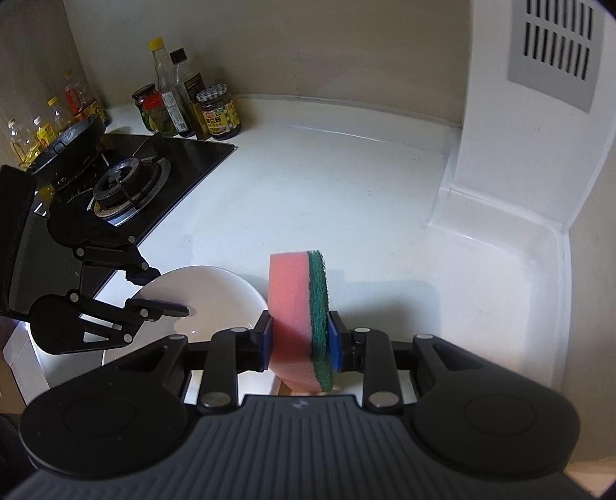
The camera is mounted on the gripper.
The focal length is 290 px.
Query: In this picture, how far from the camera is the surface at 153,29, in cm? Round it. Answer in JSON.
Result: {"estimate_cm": 43}
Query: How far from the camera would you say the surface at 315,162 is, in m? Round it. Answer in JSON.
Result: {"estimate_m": 0.42}
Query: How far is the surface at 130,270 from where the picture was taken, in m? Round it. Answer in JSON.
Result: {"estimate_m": 0.22}
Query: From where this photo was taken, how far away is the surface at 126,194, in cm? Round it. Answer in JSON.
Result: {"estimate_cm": 39}
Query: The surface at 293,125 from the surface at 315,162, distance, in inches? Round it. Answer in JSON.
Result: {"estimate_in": 5}
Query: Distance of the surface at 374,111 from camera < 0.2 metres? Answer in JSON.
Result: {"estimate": false}
